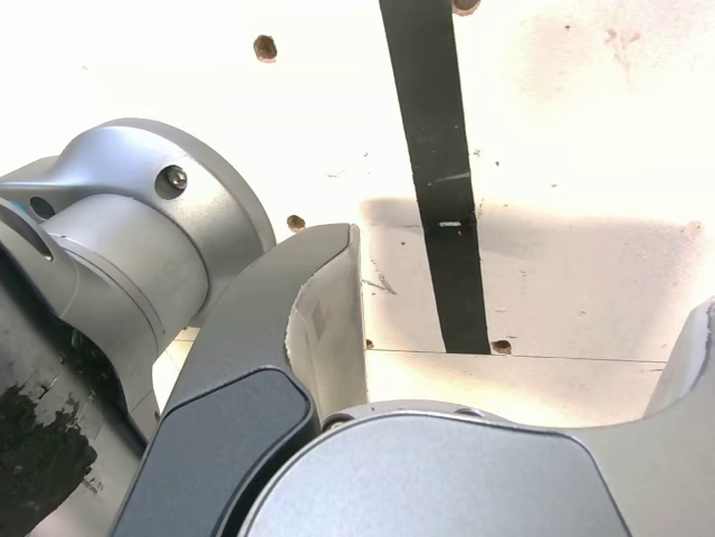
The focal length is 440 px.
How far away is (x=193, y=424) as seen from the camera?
6.8 cm

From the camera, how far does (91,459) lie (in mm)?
130

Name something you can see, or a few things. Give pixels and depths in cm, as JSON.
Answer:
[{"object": "strip", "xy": [438, 180], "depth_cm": 15.4}]

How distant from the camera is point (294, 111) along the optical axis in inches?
6.05

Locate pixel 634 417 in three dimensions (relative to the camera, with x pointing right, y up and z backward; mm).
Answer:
(127, -67, -196)

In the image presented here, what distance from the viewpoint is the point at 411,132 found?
0.147 metres

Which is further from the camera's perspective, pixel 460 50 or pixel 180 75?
pixel 180 75

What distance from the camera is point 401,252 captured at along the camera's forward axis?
0.177m

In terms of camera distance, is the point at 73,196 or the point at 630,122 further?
the point at 73,196

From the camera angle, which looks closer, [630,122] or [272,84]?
[630,122]

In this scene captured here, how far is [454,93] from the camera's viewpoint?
5.33 inches

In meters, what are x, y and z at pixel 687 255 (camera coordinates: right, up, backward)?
(0.112, 0.004, -0.145)

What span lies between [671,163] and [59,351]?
0.617ft

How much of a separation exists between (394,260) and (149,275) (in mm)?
94

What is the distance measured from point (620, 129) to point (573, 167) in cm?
1.6

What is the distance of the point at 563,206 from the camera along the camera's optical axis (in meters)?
0.147

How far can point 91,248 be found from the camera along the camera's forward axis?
0.145 m

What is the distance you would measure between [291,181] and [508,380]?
0.134 metres
